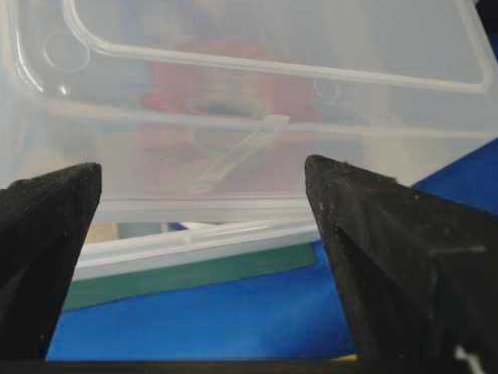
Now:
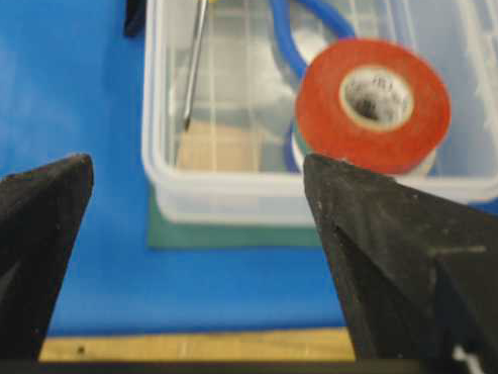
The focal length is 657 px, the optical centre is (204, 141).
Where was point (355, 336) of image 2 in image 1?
on the gripper
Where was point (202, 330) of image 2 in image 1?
out of view
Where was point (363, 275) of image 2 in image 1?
on the gripper
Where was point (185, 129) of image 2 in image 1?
hidden
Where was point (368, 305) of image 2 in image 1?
on the gripper
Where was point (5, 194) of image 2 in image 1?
on the gripper
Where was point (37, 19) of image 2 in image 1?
out of view
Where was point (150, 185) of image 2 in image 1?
hidden
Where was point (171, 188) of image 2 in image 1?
hidden
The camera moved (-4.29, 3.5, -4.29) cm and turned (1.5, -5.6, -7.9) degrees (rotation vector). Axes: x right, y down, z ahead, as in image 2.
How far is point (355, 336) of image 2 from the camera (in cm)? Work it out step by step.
Match in image 1: it moves with the camera, so can't triangulate
Depth ≈ 12.3 cm
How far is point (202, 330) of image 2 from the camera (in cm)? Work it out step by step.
Match in image 1: out of view, so can't triangulate
Depth ≈ 34.3 cm
